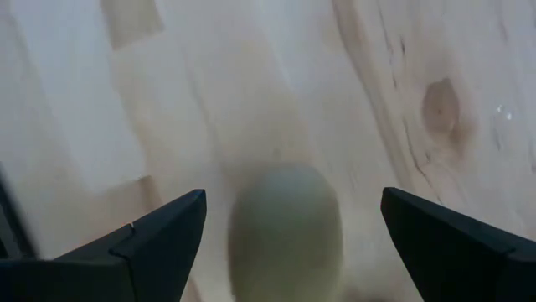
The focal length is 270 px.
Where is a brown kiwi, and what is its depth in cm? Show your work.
Position in the image: (286, 227)
Edges: (229, 232), (342, 232)
Apparent span = 342 - 229 = 113 px
Actual span ≈ 6.1 cm
Distance = focal length · actual span / apparent span = 270 · 6.1 / 113 = 14.6 cm
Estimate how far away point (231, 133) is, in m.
0.143
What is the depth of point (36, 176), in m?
0.162
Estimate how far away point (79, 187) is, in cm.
15.9
